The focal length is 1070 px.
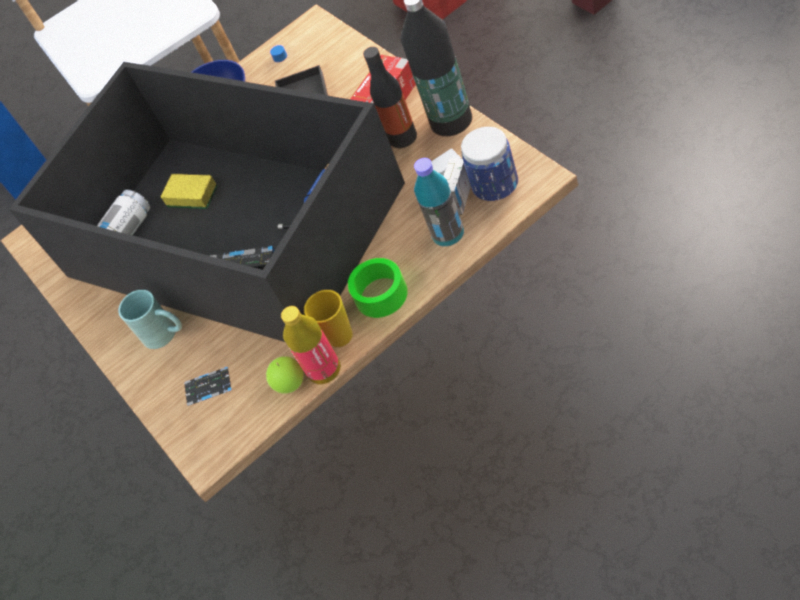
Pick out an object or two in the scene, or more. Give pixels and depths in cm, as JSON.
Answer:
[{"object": "bottle", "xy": [310, 346], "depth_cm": 177.1}, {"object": "box", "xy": [458, 182], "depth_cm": 196.0}]

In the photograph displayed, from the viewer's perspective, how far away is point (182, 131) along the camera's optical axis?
2.285 meters

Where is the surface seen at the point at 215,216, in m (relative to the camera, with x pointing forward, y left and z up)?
(2.164, 0.374, 0.169)

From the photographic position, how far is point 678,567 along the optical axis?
7.052 feet

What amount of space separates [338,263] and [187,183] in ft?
1.481

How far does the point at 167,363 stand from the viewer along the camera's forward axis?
77.96 inches

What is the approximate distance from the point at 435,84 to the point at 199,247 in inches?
22.34

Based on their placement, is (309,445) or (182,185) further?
(309,445)

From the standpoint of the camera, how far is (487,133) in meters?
1.939

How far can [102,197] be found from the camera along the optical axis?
7.211 ft

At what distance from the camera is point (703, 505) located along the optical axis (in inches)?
86.97

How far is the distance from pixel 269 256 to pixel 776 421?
1132mm

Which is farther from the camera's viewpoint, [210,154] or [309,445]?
[309,445]

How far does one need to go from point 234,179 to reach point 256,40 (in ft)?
4.660

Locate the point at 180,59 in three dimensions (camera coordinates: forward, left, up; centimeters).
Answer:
(354.2, 72.9, 79.9)

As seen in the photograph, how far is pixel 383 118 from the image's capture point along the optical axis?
6.823ft

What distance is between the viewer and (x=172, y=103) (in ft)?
7.236
